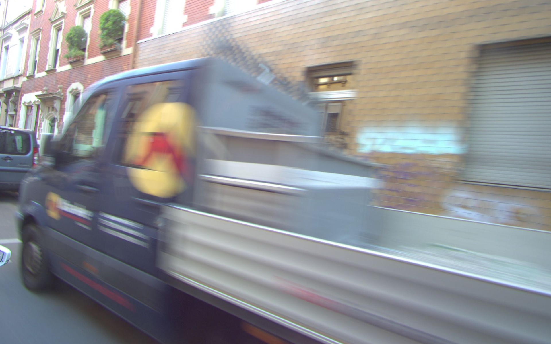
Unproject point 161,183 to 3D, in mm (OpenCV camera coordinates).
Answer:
(-778, 27, 1921)

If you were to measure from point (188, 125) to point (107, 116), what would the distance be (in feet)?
2.91

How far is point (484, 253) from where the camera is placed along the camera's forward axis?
2.58m

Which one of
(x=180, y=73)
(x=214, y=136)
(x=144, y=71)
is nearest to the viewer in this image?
(x=214, y=136)

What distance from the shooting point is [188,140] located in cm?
193

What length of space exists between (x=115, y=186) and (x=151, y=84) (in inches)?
31.4

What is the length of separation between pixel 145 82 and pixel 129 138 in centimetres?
42

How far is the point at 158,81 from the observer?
6.88ft

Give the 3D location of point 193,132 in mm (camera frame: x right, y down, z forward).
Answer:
(-570, -308, 1937)

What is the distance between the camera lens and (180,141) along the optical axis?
6.23ft

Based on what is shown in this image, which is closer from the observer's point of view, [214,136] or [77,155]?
[214,136]

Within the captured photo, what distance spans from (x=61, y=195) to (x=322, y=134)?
269 cm

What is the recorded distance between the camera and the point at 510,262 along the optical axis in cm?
247

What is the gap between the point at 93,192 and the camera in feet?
7.67

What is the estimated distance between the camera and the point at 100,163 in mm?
2293

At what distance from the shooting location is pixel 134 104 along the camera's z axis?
2.25 meters

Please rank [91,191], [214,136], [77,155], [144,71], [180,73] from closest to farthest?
[214,136] → [180,73] → [144,71] → [91,191] → [77,155]

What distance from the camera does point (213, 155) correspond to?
5.52ft

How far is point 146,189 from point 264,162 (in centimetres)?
108

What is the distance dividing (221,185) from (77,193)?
5.68ft

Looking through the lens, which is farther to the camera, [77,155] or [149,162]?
[77,155]

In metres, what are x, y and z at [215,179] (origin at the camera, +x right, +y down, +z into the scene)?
(-0.35, 0.00, 1.62)

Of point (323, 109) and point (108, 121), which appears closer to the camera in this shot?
point (108, 121)
